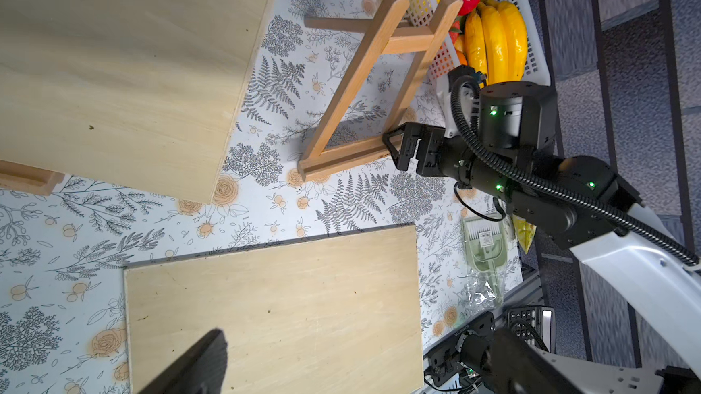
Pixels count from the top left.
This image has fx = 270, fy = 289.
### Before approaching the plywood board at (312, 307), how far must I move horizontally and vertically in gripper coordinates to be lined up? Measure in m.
0.068 m to the left, then 0.269 m down

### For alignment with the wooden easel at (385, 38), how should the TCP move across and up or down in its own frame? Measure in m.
0.029 m to the right, then 0.088 m up

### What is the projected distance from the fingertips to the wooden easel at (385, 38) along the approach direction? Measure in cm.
~23.1 cm

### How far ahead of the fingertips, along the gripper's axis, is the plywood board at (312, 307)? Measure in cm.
~24.2 cm

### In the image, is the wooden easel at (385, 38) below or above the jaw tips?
above

